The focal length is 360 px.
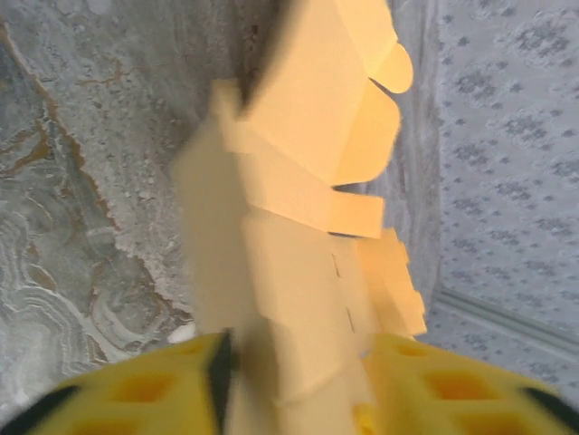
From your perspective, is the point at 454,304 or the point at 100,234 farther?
the point at 454,304

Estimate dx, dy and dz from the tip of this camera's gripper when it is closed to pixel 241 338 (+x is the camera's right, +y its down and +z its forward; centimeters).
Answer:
(-1.8, 0.3, 1.8)

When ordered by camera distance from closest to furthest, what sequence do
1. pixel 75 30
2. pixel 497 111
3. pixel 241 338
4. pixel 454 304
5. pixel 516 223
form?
pixel 241 338, pixel 75 30, pixel 497 111, pixel 516 223, pixel 454 304

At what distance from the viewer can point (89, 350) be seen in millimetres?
173

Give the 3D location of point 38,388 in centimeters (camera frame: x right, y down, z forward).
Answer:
(-11.6, 7.7, 15.9)

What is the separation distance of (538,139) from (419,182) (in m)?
0.162

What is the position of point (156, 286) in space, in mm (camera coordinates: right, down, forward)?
(-76, 38, 194)

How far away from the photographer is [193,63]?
0.576ft

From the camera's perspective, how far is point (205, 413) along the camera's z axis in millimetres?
68

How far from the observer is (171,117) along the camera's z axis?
0.572 feet

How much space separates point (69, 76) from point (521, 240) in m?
0.678

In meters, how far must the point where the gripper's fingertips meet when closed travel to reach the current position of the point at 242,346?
0.025

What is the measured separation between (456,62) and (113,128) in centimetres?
44.3

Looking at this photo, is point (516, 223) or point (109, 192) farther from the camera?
point (516, 223)

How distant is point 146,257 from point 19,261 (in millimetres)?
55

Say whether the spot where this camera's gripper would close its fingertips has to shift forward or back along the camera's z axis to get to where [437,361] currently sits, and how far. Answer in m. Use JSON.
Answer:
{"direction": "back", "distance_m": 0.021}

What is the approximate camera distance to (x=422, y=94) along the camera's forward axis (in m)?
0.411

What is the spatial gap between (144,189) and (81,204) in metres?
0.029

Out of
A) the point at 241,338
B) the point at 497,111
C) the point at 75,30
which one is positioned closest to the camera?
the point at 241,338

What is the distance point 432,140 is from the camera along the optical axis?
19.05 inches

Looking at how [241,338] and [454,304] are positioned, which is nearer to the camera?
[241,338]

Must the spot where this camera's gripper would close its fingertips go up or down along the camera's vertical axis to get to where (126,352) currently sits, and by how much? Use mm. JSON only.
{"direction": "down", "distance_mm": 37}

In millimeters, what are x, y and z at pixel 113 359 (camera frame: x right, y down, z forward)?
(-95, 74, 185)

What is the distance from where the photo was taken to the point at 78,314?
16.4 cm

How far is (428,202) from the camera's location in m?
0.541

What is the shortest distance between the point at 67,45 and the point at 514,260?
731 millimetres

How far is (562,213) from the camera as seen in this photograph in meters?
0.522
